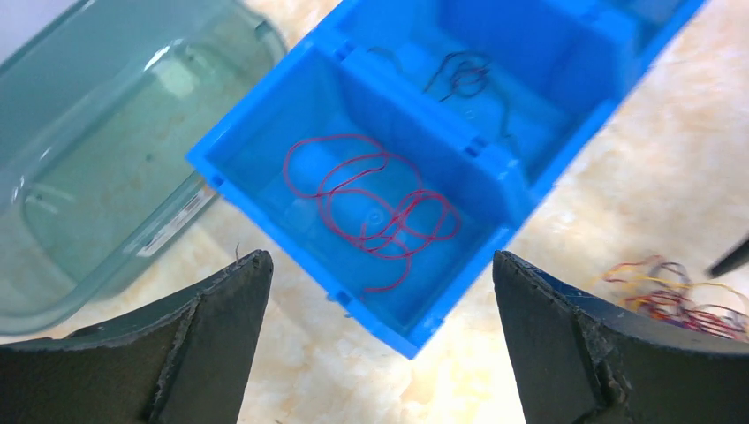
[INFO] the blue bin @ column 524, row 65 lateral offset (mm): 146 right
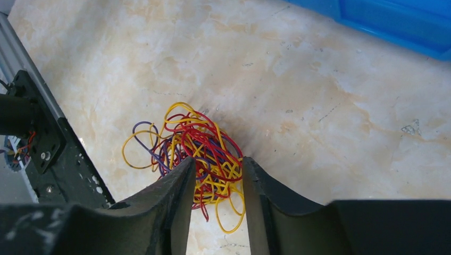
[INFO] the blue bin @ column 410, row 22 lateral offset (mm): 110 right
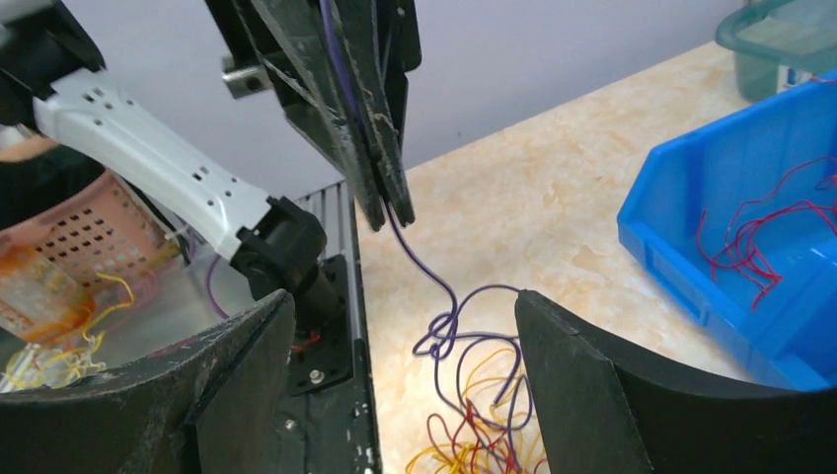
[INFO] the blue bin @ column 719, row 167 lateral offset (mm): 259 right
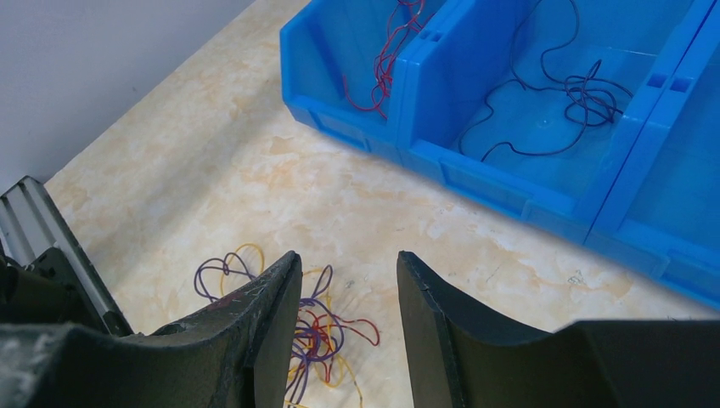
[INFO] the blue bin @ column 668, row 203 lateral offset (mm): 233 right
